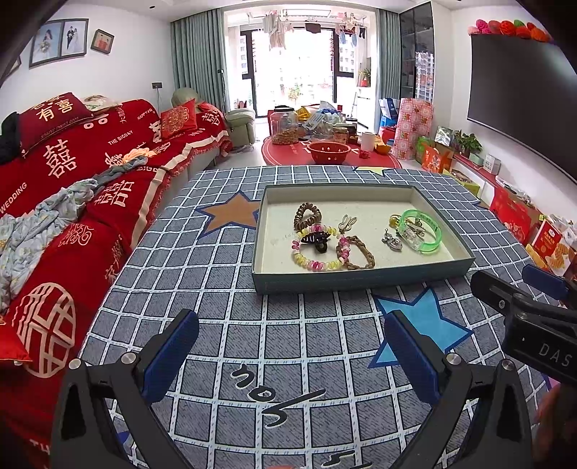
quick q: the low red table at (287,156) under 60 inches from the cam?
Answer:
yes
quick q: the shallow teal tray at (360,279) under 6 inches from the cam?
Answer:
no
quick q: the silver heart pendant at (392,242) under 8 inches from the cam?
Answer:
no
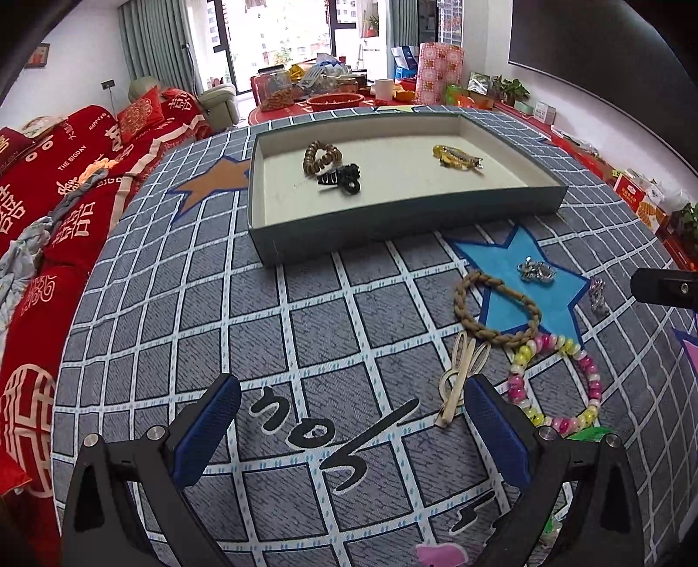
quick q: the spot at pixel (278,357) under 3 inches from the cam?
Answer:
no
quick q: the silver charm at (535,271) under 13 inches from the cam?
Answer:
yes
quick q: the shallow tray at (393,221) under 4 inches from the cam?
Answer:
no
